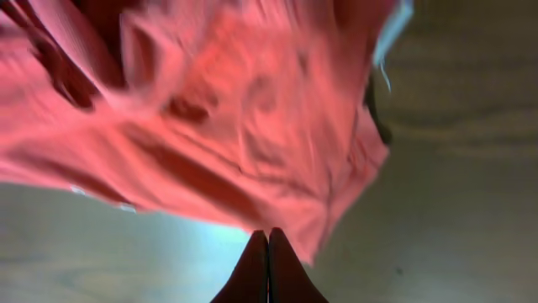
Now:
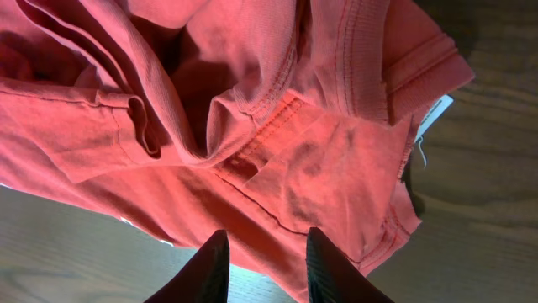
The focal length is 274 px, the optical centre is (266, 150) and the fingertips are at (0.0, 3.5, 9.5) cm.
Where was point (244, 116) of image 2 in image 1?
[169, 40]
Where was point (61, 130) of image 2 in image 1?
out of view
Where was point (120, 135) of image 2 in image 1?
[34, 87]
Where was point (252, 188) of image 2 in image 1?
[207, 136]
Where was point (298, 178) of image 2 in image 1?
[254, 117]
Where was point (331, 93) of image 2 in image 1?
[270, 2]
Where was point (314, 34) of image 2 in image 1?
out of view
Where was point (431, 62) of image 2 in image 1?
out of view
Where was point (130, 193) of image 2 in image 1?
[76, 159]
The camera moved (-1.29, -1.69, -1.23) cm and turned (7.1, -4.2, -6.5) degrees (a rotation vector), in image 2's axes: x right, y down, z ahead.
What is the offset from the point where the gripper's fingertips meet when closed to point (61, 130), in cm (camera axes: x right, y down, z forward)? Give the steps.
Match in image 1: out of view, so can't triangulate
Estimated depth ~ 17.4 cm
Right of the camera ~ -13.2 cm
Down from the camera ~ -1.2 cm
Offset = (right, down, depth) - fingertips = (-13.2, -1.2, 17.4) - (0.0, 3.5, 9.5) = (-13.2, -4.7, 7.9) cm
Between the fingers? no
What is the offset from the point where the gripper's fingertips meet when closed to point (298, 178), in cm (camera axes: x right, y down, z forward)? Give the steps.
Match in image 1: (254, 117)
Lens distortion: small
Without the rotation = (254, 117) rotated by (-7.1, 4.2, 6.5) degrees = (276, 151)
Shift in y = 151 - 178 = -27 px
Pixels from centre = 151 - 150 = 1 px
Depth = (focal length * move down - pixels from centre * move ahead) / shift = (274 * (-1.69) - 1 * (-1.23)) / (-27) = (-463.06 - (-1.23)) / (-27) = -461.83 / (-27) = 17.1 cm
Right of the camera = (x - centre x) * depth / focal length = (298 - 266) * 17.1 / 274 = 2.0 cm
Down from the camera = (y - centre y) * depth / focal length = (178 - 150) * 17.1 / 274 = 1.7 cm
Offset = (right, down, depth) - fingertips = (2.0, 1.7, 17.1) - (0.0, 3.5, 9.5) = (2.0, -1.8, 7.6) cm
Between the fingers? no
